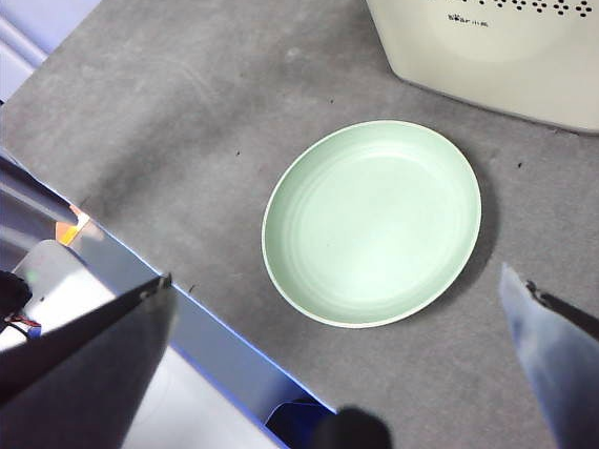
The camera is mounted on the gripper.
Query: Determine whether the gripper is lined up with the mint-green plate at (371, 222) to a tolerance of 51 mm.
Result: nope
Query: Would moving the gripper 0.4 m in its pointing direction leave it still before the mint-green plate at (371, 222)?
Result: nope
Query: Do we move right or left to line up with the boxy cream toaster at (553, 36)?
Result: Right, no doubt.
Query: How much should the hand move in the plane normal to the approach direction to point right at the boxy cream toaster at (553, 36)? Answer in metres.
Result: Move 0.140 m right and 0.056 m up.
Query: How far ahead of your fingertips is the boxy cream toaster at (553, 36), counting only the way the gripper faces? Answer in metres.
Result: 0.218 m along the approach axis.
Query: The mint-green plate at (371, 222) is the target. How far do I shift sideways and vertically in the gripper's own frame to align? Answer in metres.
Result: It's 0.026 m right and 0.105 m down.
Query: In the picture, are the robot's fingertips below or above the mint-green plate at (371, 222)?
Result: In the picture, the robot's fingertips are below the mint-green plate at (371, 222).
